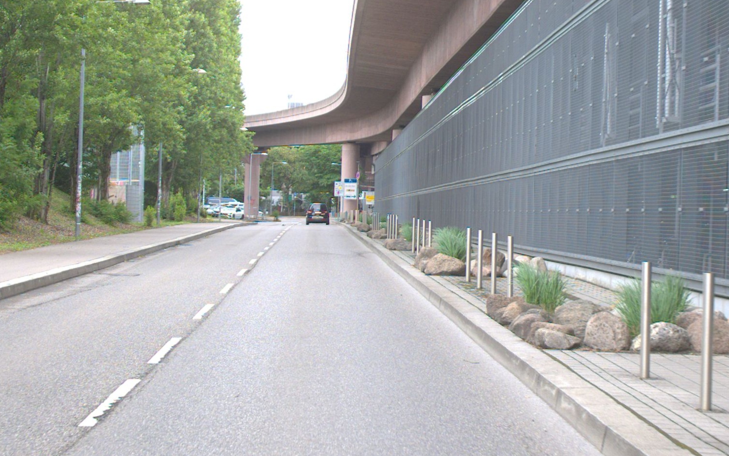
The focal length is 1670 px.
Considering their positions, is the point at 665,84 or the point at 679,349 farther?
the point at 665,84

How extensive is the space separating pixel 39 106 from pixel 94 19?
1138 cm

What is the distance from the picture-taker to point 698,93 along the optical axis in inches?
833

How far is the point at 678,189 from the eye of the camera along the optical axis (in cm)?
2238

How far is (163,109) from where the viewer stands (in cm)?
7193

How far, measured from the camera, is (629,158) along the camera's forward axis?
2614 cm

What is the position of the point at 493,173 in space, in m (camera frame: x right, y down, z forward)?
(3.85, -1.59, 49.60)

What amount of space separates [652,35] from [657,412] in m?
14.4

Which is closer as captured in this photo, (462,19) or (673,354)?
(673,354)

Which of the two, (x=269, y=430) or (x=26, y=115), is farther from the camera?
(x=26, y=115)

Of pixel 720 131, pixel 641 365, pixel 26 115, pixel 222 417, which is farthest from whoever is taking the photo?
pixel 26 115

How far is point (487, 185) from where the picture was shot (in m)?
52.0

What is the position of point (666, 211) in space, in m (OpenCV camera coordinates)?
(4.22, -0.22, 23.25)

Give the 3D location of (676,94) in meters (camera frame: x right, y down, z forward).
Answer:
(4.23, -1.80, 22.53)

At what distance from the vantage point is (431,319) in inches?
872

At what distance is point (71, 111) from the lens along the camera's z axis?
200 ft

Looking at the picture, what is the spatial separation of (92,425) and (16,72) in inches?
1643

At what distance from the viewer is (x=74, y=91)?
60632mm

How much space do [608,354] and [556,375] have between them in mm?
2068

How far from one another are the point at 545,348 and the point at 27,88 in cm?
3904

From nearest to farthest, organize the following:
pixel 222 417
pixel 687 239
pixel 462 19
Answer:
pixel 222 417 < pixel 687 239 < pixel 462 19

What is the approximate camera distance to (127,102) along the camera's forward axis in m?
61.9

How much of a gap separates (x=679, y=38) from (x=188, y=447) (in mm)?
13828
